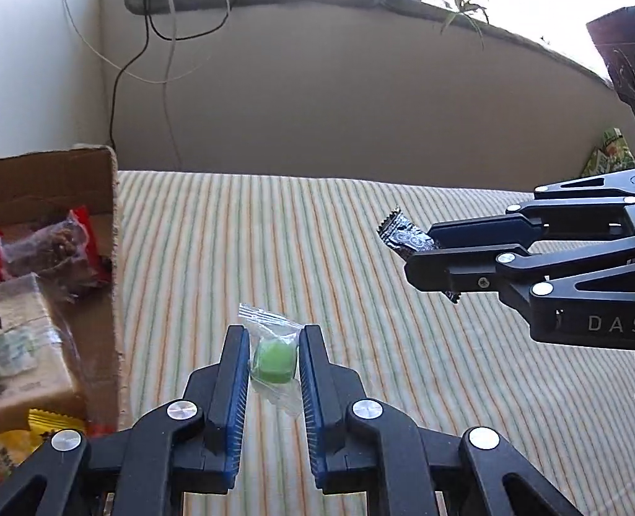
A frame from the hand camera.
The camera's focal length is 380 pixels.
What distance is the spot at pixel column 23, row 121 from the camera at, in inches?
Approximately 12.3 in
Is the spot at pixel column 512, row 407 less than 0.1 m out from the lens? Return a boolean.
False
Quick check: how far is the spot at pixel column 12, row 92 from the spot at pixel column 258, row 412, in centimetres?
Approximately 39.9 cm
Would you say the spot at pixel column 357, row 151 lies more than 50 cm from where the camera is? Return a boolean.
True
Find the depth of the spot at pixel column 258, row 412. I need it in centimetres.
Approximately 19.1 cm
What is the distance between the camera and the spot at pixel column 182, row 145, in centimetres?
Approximately 62.0 cm
